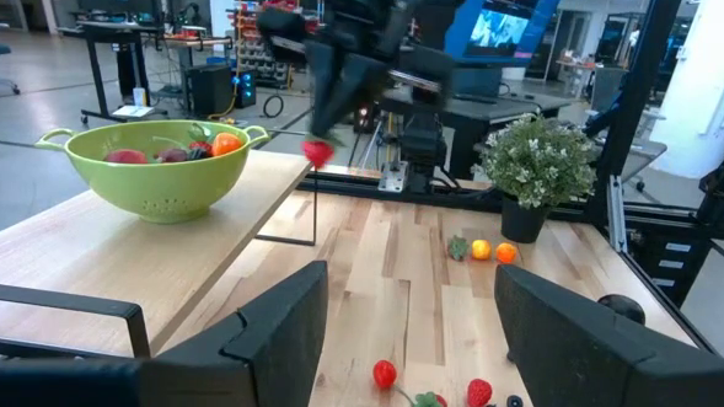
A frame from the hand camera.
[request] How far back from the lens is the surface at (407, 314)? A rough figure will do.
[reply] 0.5 m.
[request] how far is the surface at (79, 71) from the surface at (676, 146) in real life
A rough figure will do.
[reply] 6.3 m.
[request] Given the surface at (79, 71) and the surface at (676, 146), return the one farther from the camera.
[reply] The surface at (79, 71).
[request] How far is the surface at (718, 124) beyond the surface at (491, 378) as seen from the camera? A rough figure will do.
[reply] 2.7 m.
